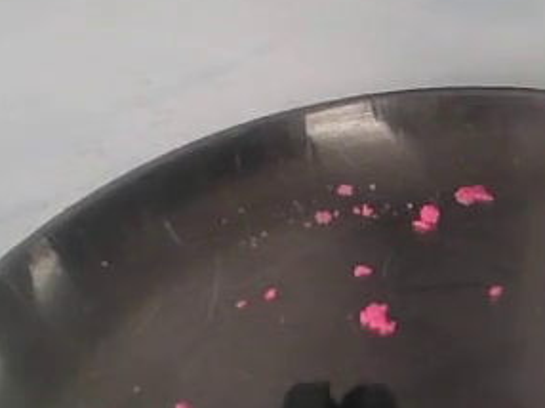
- depth at point (x=48, y=75): 30 cm.
- point (x=100, y=374) depth (from camera): 21 cm.
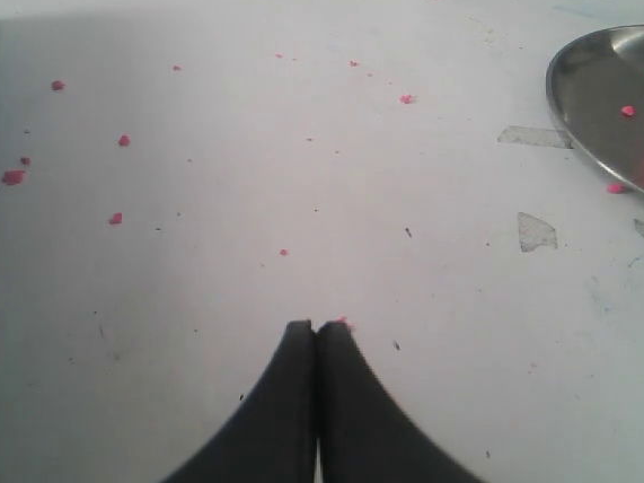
- depth at point (x=42, y=274): 28 cm.
- point (x=404, y=351) depth (from camera): 26 cm.
